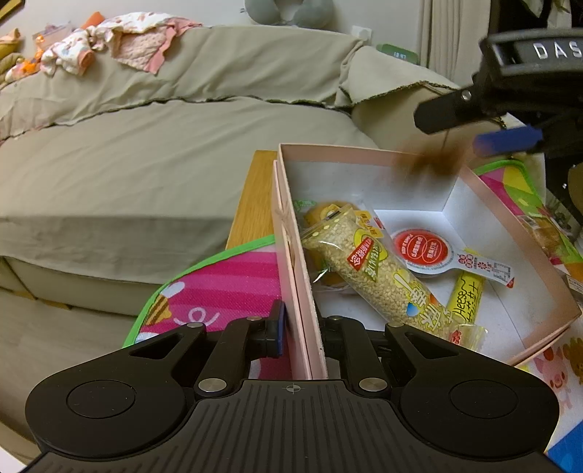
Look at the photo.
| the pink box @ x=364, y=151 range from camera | 216 mm. |
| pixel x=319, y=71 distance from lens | 770 mm. |
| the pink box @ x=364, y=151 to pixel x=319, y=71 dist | 733 mm. |
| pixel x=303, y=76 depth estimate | 780 mm. |
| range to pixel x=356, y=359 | 72 mm. |
